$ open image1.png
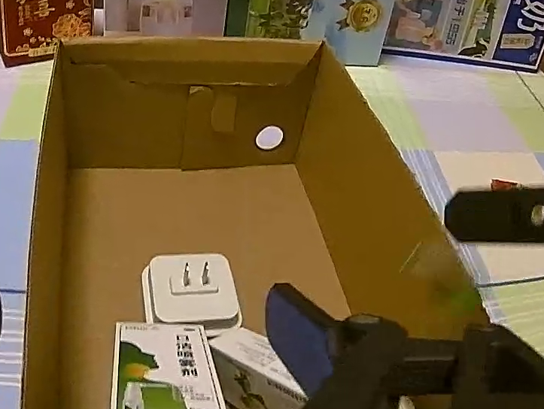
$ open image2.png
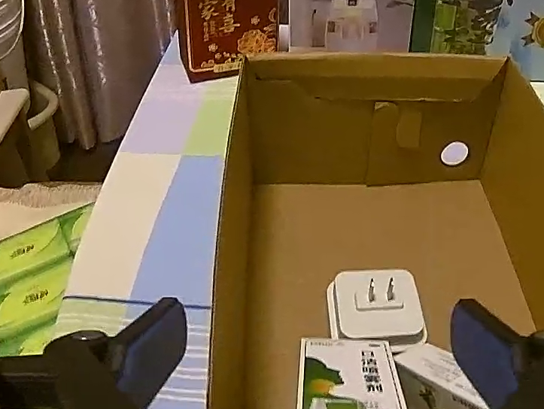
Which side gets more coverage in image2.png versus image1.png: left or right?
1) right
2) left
2) left

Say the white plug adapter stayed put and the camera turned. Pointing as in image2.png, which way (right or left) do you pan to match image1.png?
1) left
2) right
2) right

